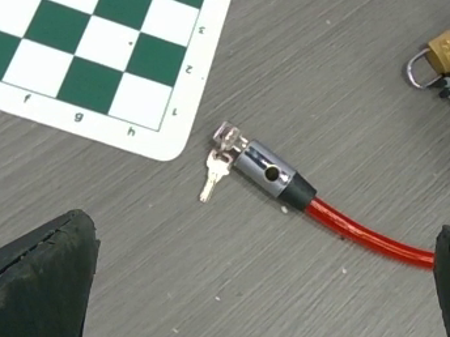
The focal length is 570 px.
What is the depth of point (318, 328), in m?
0.396
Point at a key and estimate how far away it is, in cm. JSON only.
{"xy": [220, 161], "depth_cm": 41.3}
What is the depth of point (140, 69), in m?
0.421
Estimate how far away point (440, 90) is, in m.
0.494
